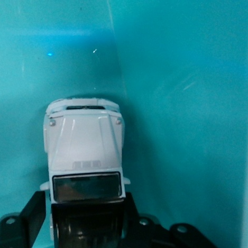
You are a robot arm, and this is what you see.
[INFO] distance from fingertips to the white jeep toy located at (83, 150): 6.0 cm
